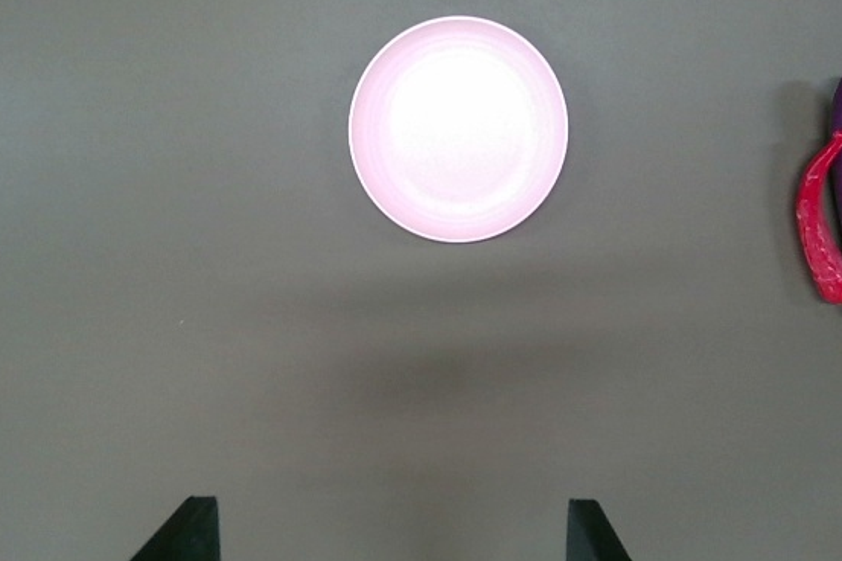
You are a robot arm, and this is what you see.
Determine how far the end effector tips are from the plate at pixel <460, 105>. 44.0 cm
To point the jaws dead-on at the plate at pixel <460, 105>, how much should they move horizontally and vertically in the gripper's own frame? right 3.5 cm, up 19.5 cm
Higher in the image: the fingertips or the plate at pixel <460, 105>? the plate at pixel <460, 105>
